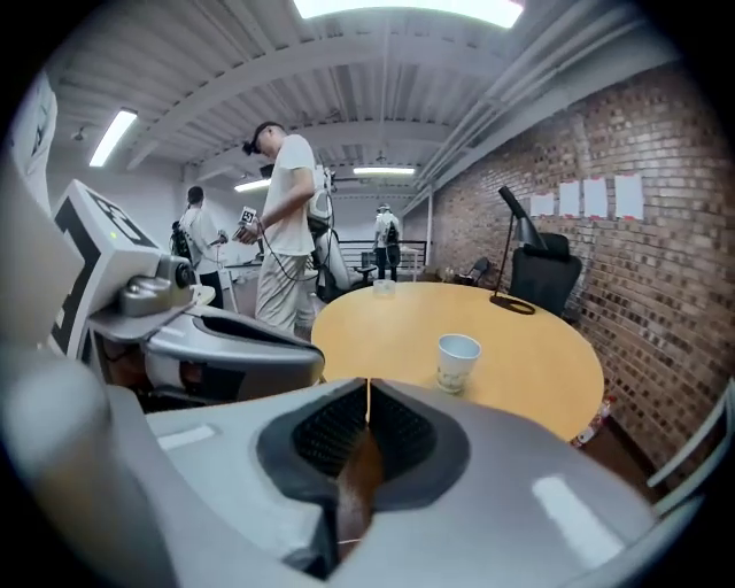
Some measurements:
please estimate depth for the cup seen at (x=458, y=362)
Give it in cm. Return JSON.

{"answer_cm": 25.2}

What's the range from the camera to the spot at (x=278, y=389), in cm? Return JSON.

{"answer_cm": 9.3}

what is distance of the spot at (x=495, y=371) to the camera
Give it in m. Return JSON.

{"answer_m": 0.319}

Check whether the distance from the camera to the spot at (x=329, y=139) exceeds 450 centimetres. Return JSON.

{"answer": false}

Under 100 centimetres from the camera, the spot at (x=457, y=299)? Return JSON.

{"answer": true}

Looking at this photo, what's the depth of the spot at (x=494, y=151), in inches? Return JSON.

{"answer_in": 67.8}

